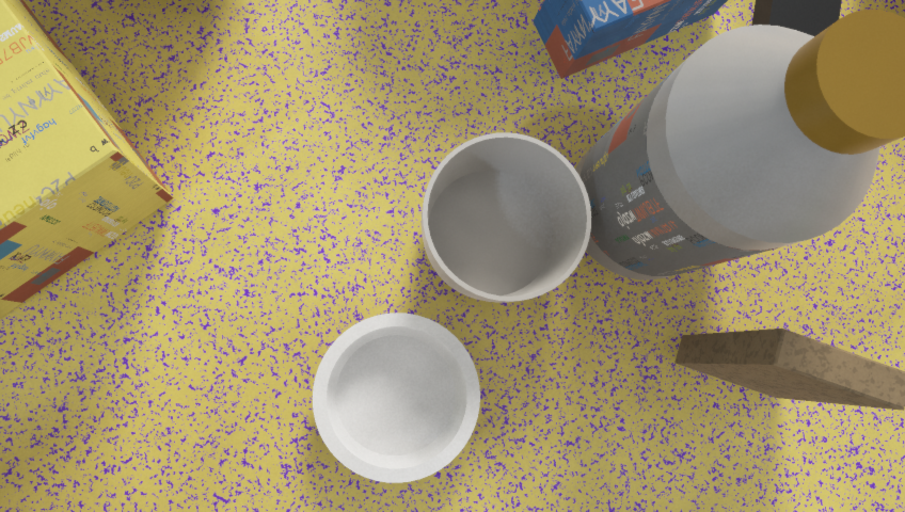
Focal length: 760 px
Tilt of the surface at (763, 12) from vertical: 0°
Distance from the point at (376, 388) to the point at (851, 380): 16cm
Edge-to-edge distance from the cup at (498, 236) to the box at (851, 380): 6cm
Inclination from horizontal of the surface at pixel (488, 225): 0°
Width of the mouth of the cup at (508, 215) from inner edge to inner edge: 6cm
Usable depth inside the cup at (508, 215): 4cm
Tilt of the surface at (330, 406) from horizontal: 77°
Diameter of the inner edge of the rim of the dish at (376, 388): 5cm
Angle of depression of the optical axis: 80°
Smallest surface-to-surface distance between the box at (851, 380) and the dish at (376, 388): 8cm
